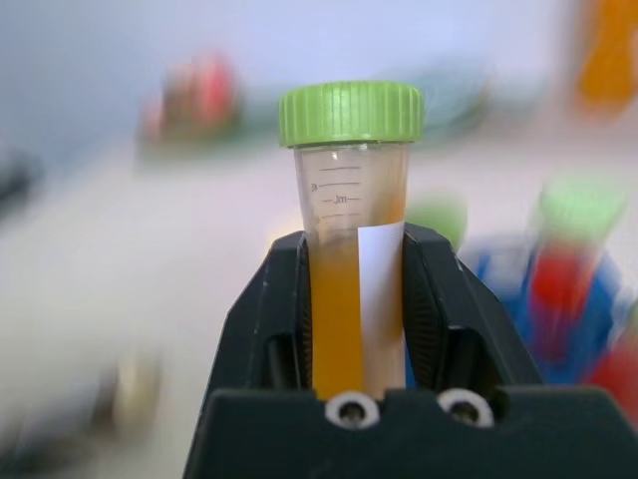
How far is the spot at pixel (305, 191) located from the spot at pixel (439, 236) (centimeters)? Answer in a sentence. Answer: Measured in 3D, the distance from the spot at pixel (305, 191) to the spot at pixel (439, 236) is 3.2 centimeters.
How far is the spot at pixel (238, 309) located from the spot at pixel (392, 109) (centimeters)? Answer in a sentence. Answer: Measured in 3D, the distance from the spot at pixel (238, 309) to the spot at pixel (392, 109) is 4.9 centimeters.
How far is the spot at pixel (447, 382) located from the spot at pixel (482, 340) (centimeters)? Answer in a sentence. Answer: Measured in 3D, the distance from the spot at pixel (447, 382) to the spot at pixel (482, 340) is 1.2 centimeters.
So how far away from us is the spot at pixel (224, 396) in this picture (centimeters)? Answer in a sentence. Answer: In camera coordinates, the spot at pixel (224, 396) has a depth of 5.9 centimeters.
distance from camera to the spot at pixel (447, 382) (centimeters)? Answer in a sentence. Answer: The distance from the camera to the spot at pixel (447, 382) is 6.9 centimeters.
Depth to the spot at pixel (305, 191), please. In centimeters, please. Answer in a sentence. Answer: Measured from the camera, the spot at pixel (305, 191) is 8.9 centimeters away.
